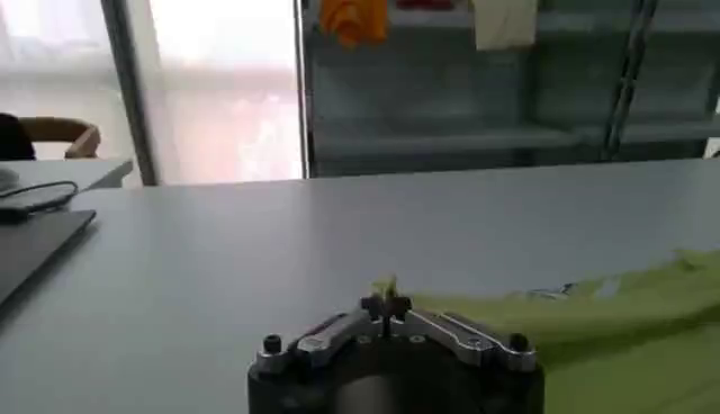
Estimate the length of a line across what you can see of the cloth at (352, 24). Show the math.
Actual size ≈ 18.1 cm
Endpoints: (320, 24), (386, 24)
Size in pixels = 386 − 320 = 66 px
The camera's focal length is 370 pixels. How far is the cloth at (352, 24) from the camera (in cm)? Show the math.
Depth = focal length × actual size / size in pixels = 370 × 18.1 / 66 = 101.5 cm
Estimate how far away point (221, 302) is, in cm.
29.4
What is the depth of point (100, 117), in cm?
155.0
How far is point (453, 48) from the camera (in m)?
1.44
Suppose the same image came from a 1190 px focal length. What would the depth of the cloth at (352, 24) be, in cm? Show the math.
Depth = focal length × actual size / size in pixels = 1190 × 18.1 / 66 = 326.3 cm
